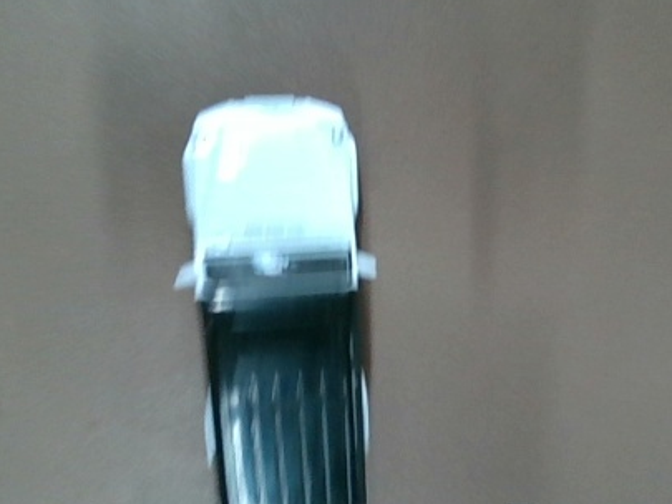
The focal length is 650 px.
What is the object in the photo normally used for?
Playing with, as a toy

The point at 415,105 is how far from the camera? In inches, please.
8.1

What's the distance from my viewpoint to the jeep toy at pixel 276,325? In inches, please.
7.1

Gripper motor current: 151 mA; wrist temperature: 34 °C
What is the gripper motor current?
151 mA

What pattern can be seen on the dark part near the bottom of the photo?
Lengthwise parallel lines

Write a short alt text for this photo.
A blurry view from above of a white and black toy vehicle on a plain brown surface.

